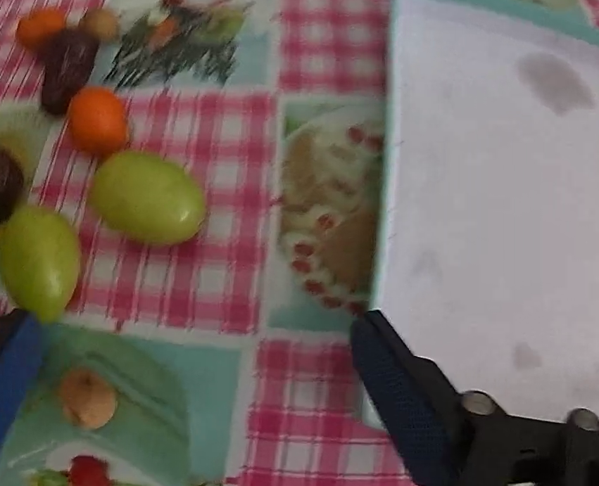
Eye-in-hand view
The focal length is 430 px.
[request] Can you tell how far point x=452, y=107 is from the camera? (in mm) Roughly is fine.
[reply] 216 millimetres
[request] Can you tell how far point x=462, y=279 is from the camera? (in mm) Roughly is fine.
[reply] 186 millimetres
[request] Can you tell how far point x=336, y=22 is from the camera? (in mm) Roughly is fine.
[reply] 240 millimetres
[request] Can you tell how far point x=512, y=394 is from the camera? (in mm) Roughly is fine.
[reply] 170 millimetres
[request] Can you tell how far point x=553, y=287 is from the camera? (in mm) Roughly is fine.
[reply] 185 millimetres
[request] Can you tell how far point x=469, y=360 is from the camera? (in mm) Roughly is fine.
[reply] 175 millimetres
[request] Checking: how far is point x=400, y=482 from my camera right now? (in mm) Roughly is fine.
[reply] 159 millimetres
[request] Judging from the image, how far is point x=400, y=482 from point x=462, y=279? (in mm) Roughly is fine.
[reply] 90 millimetres
